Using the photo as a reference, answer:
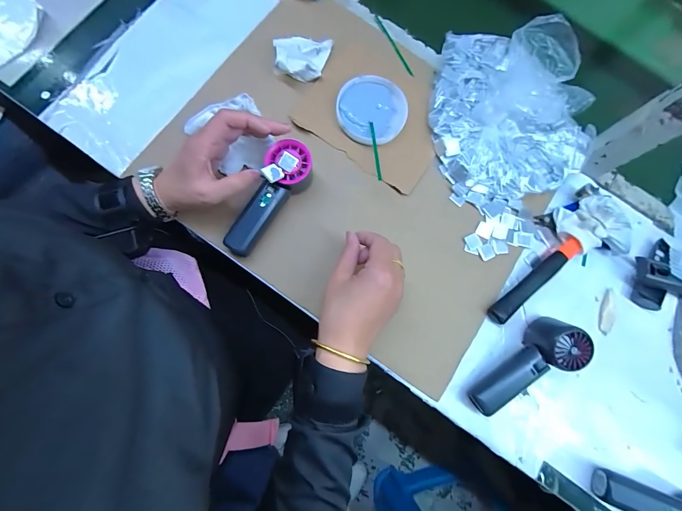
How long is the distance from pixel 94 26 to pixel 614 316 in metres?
0.850

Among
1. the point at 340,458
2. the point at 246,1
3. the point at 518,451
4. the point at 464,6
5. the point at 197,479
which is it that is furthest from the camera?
the point at 464,6

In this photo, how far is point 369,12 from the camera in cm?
50.9

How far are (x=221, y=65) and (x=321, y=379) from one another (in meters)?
0.471

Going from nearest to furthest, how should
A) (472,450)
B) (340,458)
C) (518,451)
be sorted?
(340,458), (518,451), (472,450)

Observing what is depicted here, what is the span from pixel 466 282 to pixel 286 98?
37.6 cm

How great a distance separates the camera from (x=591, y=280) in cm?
45.2

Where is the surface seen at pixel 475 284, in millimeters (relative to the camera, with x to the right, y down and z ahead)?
(183, 40, 433)

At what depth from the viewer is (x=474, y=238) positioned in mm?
444

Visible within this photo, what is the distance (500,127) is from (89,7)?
0.627 meters

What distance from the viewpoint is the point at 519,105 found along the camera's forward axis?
1.307 ft

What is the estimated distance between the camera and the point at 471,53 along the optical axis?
1.590ft

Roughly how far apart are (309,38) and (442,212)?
330mm

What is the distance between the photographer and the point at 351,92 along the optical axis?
0.466 metres

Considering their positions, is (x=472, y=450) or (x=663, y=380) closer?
(x=663, y=380)

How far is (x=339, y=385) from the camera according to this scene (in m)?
0.304

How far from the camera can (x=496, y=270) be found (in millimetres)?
436

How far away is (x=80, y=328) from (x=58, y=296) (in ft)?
0.091

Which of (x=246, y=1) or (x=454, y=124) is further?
(x=246, y=1)

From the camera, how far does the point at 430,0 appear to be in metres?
0.561

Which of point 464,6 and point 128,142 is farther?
point 464,6

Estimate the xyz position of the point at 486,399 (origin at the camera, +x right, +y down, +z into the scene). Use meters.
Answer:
(0.176, 0.175, 0.387)

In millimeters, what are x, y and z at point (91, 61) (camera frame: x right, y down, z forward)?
(-360, -281, 460)
